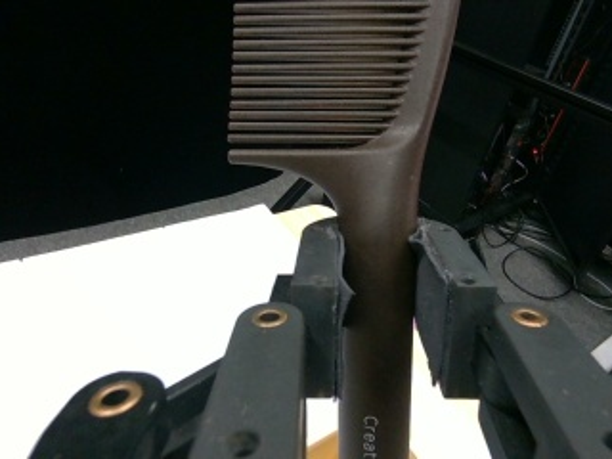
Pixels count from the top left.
- What is the direct line distance between the comb at (358, 87) and the point at (138, 199)?
- Roughly 64.3 centimeters.
- Checking: how far is the comb at (358, 87) from my camera right now?
- Roughly 7.8 centimeters.
- What's nearer the camera in this picture, the point at (408, 287) or the point at (138, 199)?
- The point at (408, 287).
- Where along the depth axis is the point at (423, 35), counting from the camera?
- Roughly 7.6 centimeters.
- depth of the point at (71, 201)
- Roughly 60.6 centimeters.
